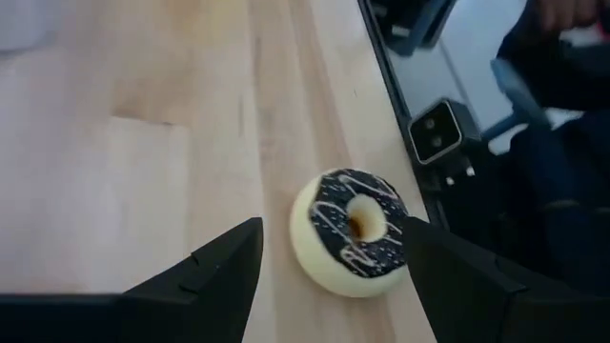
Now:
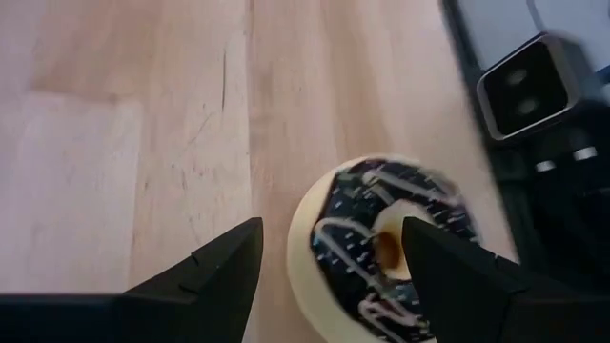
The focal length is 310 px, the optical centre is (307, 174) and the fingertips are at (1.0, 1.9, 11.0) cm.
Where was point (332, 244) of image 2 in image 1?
[323, 216]
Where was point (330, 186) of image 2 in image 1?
[320, 182]
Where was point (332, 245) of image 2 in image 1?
[323, 217]
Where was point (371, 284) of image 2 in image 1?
[347, 240]
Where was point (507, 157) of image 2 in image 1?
[428, 176]
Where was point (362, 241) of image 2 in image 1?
[341, 215]
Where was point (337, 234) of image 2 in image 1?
[326, 211]
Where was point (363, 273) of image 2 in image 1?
[342, 234]
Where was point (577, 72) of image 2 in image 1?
[464, 121]
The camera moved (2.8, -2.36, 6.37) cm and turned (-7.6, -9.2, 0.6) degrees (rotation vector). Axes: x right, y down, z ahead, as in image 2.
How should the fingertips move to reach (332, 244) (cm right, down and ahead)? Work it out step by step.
In image 1: (323, 216)
Lens distortion: small
With the camera's turn undone = (323, 216) rotated by (7.6, 9.2, -0.6) degrees = (374, 175)
Parallax in y = 175 - 244 = -69 px
Pixels from centre = 175 - 174 = 1 px
Depth = (focal length * move down - pixels from centre * move ahead) / parallax = (310 * (-2.36) - 1 * 6.37) / (-69) = (-731.6 - 6.37) / (-69) = -737.97 / (-69) = 10.7 cm
Right of the camera = (x - centre x) * depth / focal length = (332 - 307) * 10.7 / 310 = 0.9 cm
Down from the camera = (y - centre y) * depth / focal length = (244 - 174) * 10.7 / 310 = 2.4 cm
Offset = (right, down, depth) - fingertips = (0.9, 2.4, 10.7) - (1.0, 1.9, 11.0) = (-0.1, 0.5, -0.3) cm
If I closed now, would that point be between the fingertips? yes
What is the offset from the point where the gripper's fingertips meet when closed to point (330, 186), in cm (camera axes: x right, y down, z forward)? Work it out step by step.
In image 1: (320, 182)
Lens distortion: small
With the camera's turn undone = (320, 182) rotated by (7.6, 9.2, -0.6) degrees = (371, 140)
Parallax in y = 140 - 186 = -46 px
Pixels from centre = 140 - 174 = -34 px
Depth = (focal length * move down - pixels from centre * move ahead) / parallax = (310 * (-2.36) - (-34) * 6.37) / (-46) = (-731.6 - (-216.58)) / (-46) = -515.02 / (-46) = 11.2 cm
Right of the camera = (x - centre x) * depth / focal length = (330 - 307) * 11.2 / 310 = 0.8 cm
Down from the camera = (y - centre y) * depth / focal length = (186 - 174) * 11.2 / 310 = 0.4 cm
Offset = (right, down, depth) - fingertips = (0.8, 0.4, 11.2) - (1.0, 1.9, 11.0) = (-0.2, -1.5, 0.2) cm
If I closed now, would that point be between the fingertips? maybe
